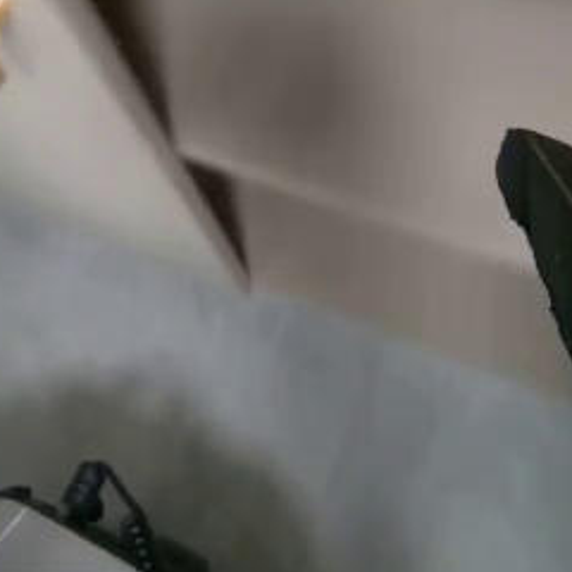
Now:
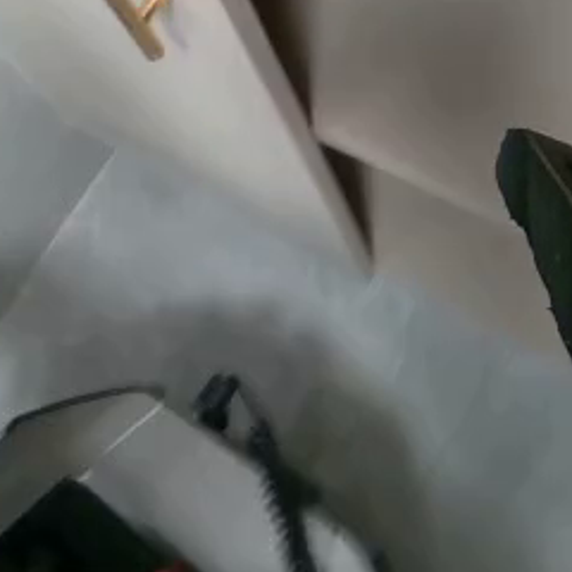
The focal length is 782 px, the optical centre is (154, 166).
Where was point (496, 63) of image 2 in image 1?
[347, 62]
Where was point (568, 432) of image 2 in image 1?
[453, 421]
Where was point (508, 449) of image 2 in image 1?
[401, 448]
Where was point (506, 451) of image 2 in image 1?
[399, 451]
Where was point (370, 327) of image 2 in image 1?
[252, 347]
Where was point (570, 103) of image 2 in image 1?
[422, 94]
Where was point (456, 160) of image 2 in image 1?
[321, 163]
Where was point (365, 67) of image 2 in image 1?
[219, 80]
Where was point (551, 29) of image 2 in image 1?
[393, 24]
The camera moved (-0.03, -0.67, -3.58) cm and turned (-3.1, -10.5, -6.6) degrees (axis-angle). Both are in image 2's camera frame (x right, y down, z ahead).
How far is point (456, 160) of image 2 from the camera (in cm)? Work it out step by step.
In image 1: (321, 163)
Lens distortion: small
Without the rotation = (321, 163) rotated by (3.1, 10.5, 6.6) degrees = (480, 148)
Parallax in x = 480 - 456 = 24 px
Pixels from centre = 480 - 154 = 326 px
Depth = (focal length × move right - pixels from centre × move ahead) / parallax = (782 × (-0.03) - 326 × (-3.58)) / 24 = (-23.46 - (-1167.08)) / 24 = 1143.62 / 24 = 47.7 cm
